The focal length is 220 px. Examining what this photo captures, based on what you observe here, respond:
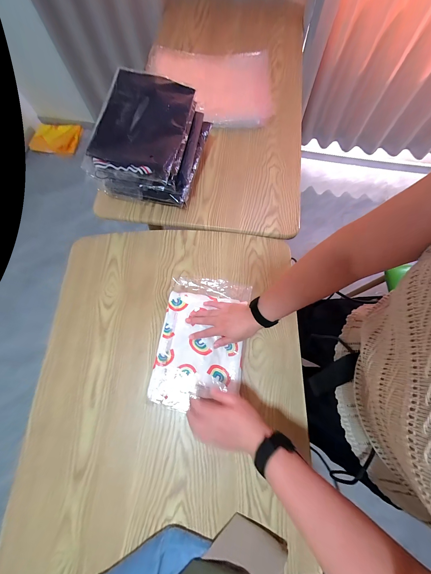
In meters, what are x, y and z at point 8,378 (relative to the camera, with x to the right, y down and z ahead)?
(-1.176, 0.519, 1.226)

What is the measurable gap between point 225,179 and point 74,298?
0.531m

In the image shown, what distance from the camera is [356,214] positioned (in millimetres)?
1456

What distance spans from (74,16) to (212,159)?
1.160 metres

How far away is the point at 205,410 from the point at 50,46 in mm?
1803

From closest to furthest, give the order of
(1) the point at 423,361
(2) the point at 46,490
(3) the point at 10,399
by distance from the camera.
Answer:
1. (1) the point at 423,361
2. (2) the point at 46,490
3. (3) the point at 10,399

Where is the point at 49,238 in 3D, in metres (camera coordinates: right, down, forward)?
(-0.977, -0.283, 1.271)

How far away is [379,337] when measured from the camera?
276mm

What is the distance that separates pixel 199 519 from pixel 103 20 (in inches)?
73.24

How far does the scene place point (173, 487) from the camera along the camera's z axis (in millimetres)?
427

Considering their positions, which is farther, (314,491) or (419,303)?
(314,491)

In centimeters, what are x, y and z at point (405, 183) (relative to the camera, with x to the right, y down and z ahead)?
(143.1, -78.1, 163.2)

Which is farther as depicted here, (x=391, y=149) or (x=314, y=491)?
(x=391, y=149)

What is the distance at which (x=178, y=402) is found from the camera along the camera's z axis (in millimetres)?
444

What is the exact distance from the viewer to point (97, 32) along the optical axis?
1058mm

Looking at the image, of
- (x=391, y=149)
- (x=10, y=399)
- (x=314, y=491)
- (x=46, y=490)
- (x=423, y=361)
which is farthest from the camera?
(x=391, y=149)

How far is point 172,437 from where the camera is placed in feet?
1.492

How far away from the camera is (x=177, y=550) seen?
385 mm

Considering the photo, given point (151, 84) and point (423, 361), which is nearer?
point (423, 361)

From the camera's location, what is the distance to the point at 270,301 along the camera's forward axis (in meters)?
0.413

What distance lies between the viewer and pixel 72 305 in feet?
1.800

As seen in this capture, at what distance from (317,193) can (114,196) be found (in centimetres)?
155.3

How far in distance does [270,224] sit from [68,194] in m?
1.336
